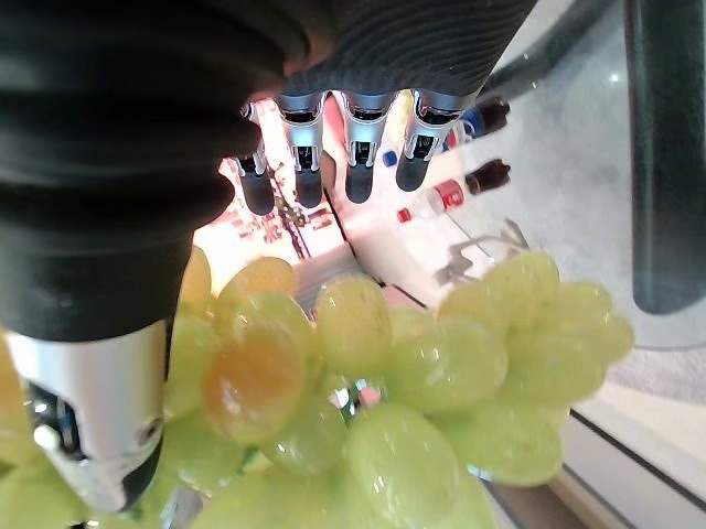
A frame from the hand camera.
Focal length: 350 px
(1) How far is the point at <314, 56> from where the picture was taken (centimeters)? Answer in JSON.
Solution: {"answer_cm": 7.3}
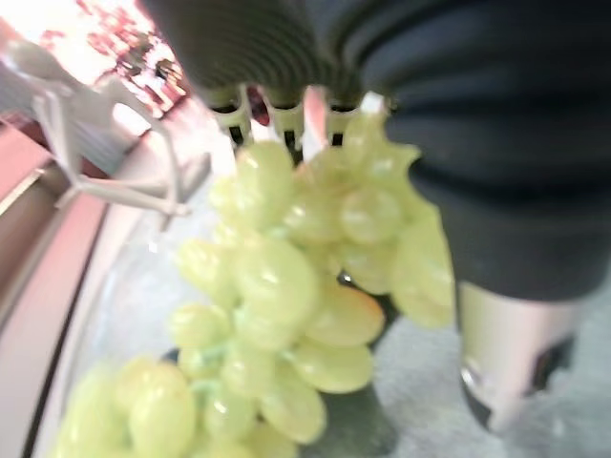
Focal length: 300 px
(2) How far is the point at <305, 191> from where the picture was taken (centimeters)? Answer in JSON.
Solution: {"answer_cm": 10.9}
